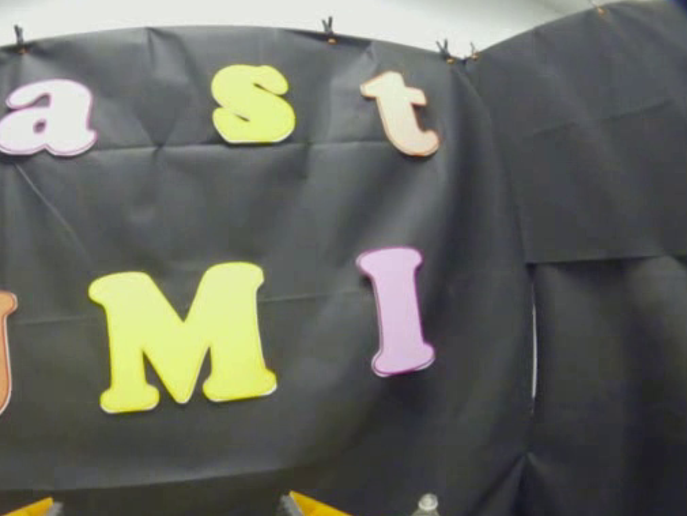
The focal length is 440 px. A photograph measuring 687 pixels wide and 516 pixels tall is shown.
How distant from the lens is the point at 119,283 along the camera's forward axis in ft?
2.459

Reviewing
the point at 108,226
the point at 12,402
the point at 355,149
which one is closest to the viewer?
the point at 12,402

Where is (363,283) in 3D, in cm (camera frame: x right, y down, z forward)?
(4.6, 6.4, 98.4)

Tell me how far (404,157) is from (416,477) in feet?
2.998

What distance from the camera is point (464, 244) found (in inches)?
45.16

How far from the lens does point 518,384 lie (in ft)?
3.682

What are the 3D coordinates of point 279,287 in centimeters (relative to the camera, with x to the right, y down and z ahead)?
(-13.3, 7.1, 90.0)

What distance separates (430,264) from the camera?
1.062 meters

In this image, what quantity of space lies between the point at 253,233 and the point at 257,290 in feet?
0.461

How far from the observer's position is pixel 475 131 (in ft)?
4.154

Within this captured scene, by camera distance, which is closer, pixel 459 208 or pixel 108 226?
pixel 108 226

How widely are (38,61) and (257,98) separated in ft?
1.836

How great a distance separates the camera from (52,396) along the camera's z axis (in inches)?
24.54

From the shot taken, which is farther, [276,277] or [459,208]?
[459,208]

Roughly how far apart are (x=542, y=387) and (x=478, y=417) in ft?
0.808

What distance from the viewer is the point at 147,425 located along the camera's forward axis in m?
0.694

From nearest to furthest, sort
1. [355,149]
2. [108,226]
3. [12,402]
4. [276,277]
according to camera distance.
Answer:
1. [12,402]
2. [108,226]
3. [276,277]
4. [355,149]

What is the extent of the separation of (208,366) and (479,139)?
3.525 ft

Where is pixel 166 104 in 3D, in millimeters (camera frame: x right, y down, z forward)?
(-366, -424, 901)

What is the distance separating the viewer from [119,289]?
74.6 centimetres

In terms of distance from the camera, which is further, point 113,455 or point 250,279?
point 250,279

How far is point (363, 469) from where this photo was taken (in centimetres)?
87.5

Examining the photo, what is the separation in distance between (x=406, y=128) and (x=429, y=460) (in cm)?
97.2
